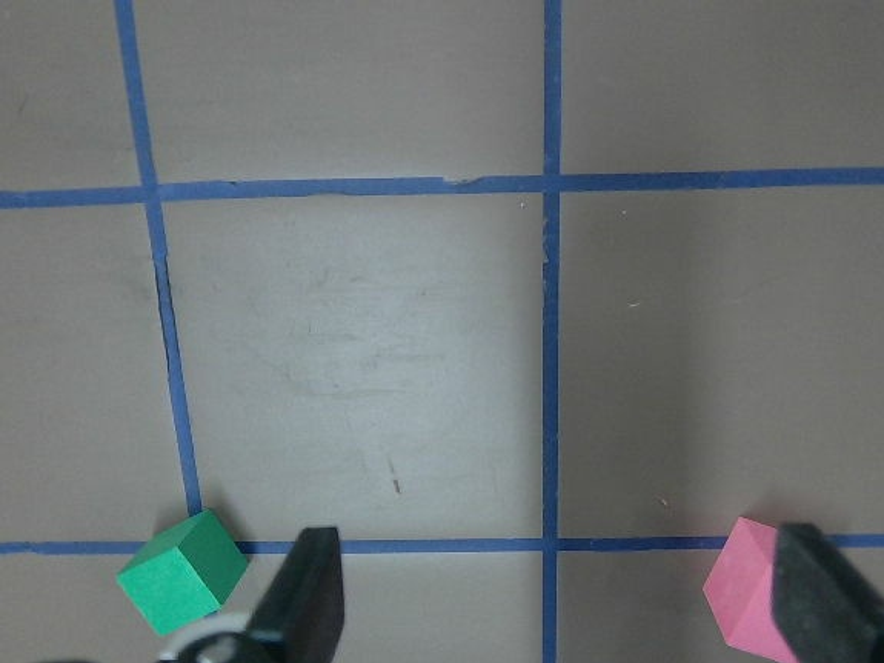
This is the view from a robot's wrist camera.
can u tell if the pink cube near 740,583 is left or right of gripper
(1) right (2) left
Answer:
(1)
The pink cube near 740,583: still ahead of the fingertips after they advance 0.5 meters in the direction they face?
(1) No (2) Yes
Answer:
(1)
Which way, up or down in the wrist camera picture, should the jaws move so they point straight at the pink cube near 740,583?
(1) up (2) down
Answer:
(2)
